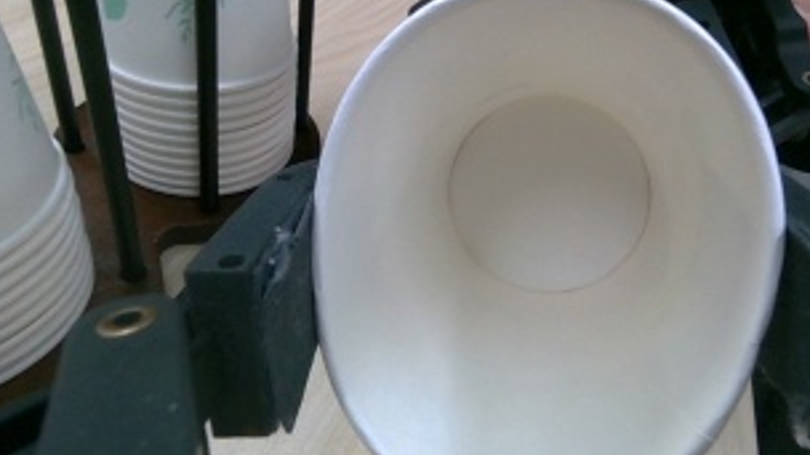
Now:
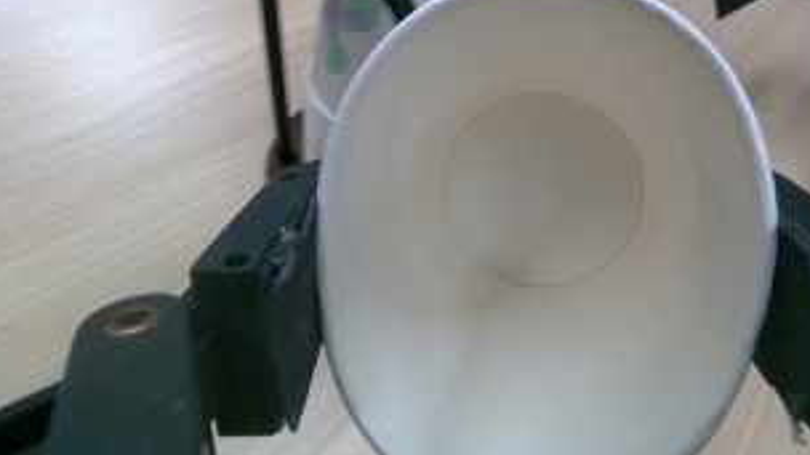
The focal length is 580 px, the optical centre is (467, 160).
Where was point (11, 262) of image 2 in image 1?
out of view
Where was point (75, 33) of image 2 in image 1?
out of view
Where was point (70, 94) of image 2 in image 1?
out of view
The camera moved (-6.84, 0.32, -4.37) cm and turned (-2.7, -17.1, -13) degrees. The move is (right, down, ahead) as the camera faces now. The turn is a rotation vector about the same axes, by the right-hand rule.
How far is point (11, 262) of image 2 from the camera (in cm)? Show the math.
Match in image 1: out of view, so can't triangulate
Depth by eye ≈ 20.2 cm
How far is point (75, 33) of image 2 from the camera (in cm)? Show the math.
Match in image 1: out of view, so can't triangulate
Depth by eye ≈ 29.2 cm
